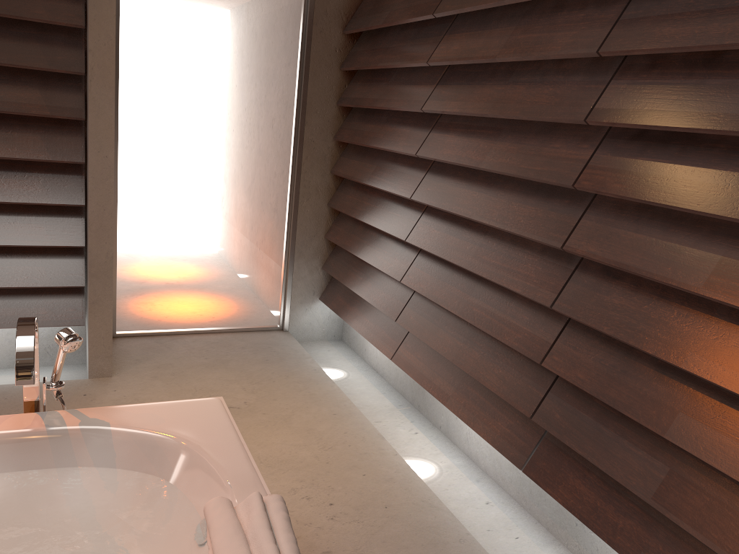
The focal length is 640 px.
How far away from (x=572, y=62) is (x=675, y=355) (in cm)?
99

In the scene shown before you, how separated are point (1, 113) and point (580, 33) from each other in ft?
7.71

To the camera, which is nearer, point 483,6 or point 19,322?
point 19,322

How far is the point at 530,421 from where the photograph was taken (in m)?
2.20

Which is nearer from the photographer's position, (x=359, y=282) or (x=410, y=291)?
(x=410, y=291)

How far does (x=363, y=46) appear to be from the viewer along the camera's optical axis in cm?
339

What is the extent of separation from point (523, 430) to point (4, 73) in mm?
2529

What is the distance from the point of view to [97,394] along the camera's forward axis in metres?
2.77

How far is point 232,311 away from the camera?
3676 millimetres

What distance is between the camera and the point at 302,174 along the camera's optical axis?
3.60m

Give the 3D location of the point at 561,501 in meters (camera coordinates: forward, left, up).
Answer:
(1.96, -0.59, -0.69)

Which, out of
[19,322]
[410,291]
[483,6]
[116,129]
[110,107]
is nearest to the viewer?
[19,322]

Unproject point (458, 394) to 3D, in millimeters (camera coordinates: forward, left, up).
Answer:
(2530, -352, -464)

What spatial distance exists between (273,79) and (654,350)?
2.51m

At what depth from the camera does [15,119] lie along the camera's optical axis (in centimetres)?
275

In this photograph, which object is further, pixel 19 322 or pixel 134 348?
pixel 134 348

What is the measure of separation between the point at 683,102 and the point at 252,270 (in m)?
2.55

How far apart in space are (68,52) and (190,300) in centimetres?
140

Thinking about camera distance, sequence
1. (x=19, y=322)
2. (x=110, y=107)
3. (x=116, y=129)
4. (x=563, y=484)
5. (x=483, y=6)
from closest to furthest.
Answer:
1. (x=19, y=322)
2. (x=563, y=484)
3. (x=483, y=6)
4. (x=110, y=107)
5. (x=116, y=129)

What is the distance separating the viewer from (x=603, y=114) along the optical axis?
1.80 m

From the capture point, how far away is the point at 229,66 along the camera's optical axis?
3.32 m

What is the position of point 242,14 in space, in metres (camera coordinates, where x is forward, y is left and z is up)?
(3.28, 0.65, 1.35)

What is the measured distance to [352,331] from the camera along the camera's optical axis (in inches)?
151
